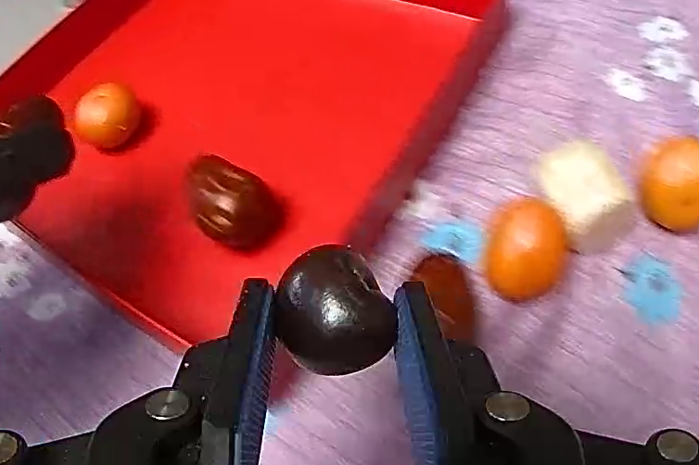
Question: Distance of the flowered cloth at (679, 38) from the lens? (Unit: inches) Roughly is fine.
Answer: It's roughly 11 inches from the lens.

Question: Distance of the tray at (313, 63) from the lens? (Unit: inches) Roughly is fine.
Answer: It's roughly 12 inches from the lens.

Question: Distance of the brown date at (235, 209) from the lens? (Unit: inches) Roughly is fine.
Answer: It's roughly 8 inches from the lens.

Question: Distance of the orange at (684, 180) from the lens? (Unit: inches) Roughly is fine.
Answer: It's roughly 7 inches from the lens.

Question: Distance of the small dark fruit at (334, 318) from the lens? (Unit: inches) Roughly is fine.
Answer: It's roughly 4 inches from the lens.

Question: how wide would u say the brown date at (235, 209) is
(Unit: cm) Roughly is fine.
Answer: I'd put it at 4 centimetres.

